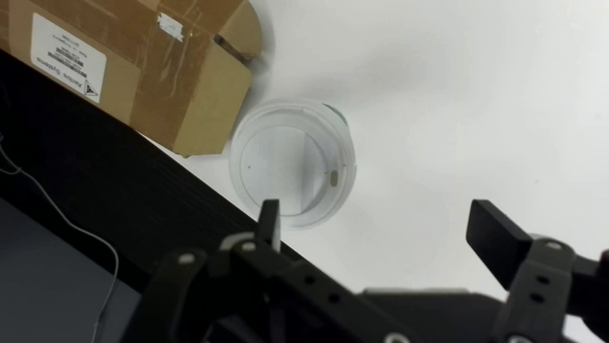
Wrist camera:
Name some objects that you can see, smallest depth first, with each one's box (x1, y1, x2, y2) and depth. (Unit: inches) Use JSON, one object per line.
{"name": "white coffee cup lid", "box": [229, 99, 356, 228], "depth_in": 9.1}
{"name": "brown cardboard box", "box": [0, 0, 262, 155], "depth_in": 11.4}

